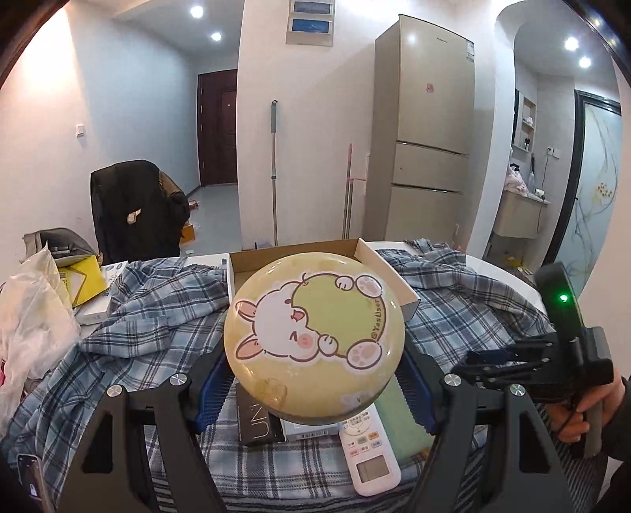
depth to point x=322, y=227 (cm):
183.1
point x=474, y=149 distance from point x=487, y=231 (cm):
64.3
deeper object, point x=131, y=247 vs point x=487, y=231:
point x=487, y=231
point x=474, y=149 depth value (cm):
134.5
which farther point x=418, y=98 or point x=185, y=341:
point x=418, y=98
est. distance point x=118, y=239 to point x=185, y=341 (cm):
131.3
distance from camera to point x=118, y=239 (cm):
108.1
